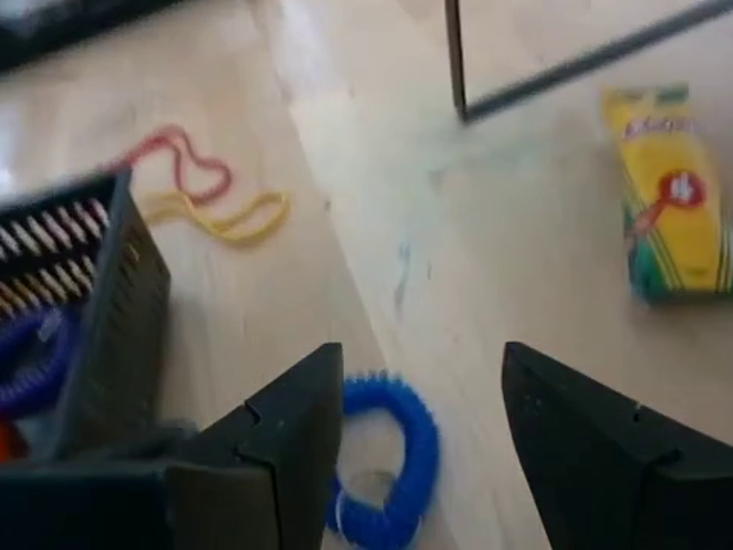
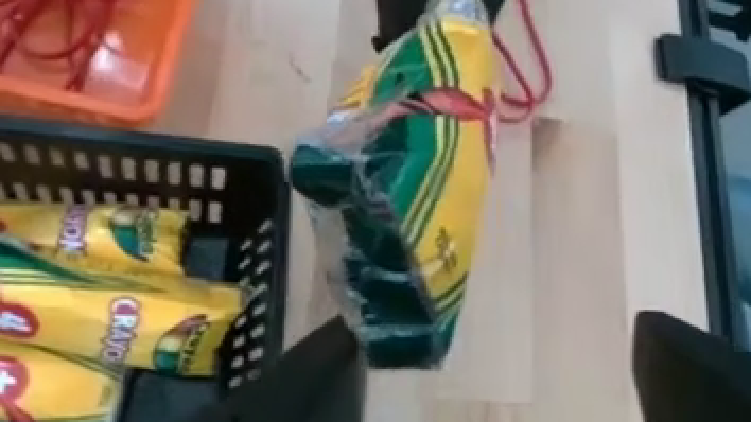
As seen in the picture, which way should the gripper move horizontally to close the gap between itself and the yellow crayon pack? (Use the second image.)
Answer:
left
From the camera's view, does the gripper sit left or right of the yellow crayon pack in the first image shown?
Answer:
left
